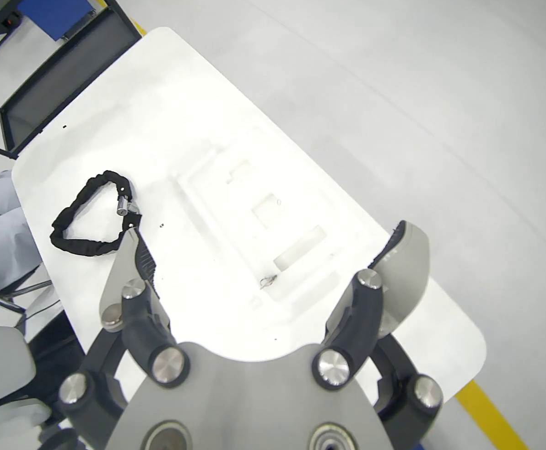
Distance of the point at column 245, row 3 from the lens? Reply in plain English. From where the picture was taken, the point at column 245, row 3 is about 120.4 centimetres away.
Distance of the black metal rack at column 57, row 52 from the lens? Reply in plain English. From where the picture was taken, the black metal rack at column 57, row 52 is about 82.8 centimetres away.
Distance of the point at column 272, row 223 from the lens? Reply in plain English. From where the picture was taken, the point at column 272, row 223 is about 37.4 centimetres away.
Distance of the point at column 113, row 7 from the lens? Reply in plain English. From where the picture was taken, the point at column 113, row 7 is about 67.0 centimetres away.
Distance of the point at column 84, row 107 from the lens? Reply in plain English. From where the picture was taken, the point at column 84, row 107 is about 49.8 centimetres away.
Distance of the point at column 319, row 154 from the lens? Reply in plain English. From where the picture was taken, the point at column 319, row 154 is about 102.5 centimetres away.
